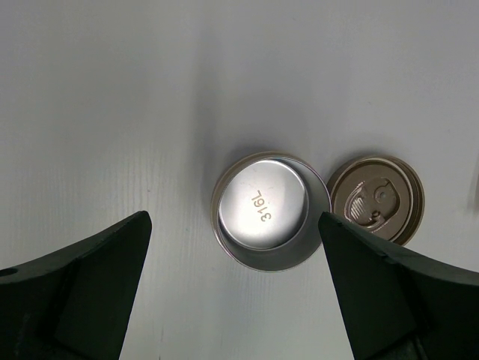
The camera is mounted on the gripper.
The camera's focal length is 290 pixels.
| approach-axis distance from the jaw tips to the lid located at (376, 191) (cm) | 12.4 |
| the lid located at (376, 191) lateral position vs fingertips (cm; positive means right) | 15.5 |
